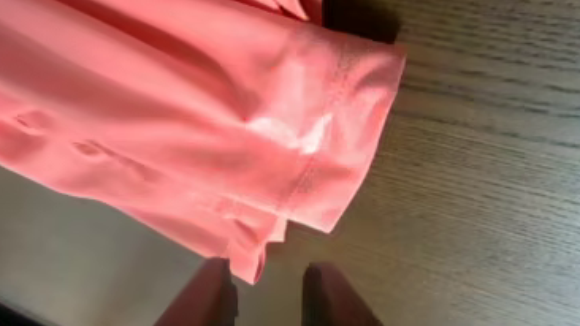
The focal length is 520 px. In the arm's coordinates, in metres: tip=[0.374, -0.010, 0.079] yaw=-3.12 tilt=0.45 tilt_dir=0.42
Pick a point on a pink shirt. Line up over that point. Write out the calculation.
Pink shirt: pixel (83, 29)
Spot straight below the gripper: (364, 99)
Error right in the picture ≈ -0.098 m
Error up in the picture ≈ 0.002 m
Picture right, in the arm's axes = (cos(yaw), sin(yaw)) = (cos(-3.12), sin(-3.12)) = (-1.000, -0.022)
Picture up, in the arm's axes = (-sin(yaw), cos(yaw)) = (0.022, -1.000)
Move = error right × picture right + error up × picture up = -0.098 × (-1.000, -0.022) + 0.002 × (0.022, -1.000) = (0.098, 0.000) m
New position = tip + move = (0.374, -0.010) + (0.098, 0.000) = (0.472, -0.010) m
Length of the move = √(0.098² + 0.000²) = 0.098 m
Lined up already (within 0.02 m)? 0.098 ≥ 0.02, so no
